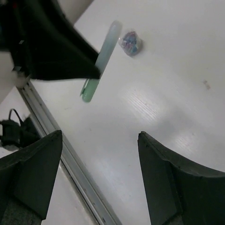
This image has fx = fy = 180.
The Euclidean distance from the gripper fingertips to the grey-patterned tape roll at 130,42 is 44.5 cm.
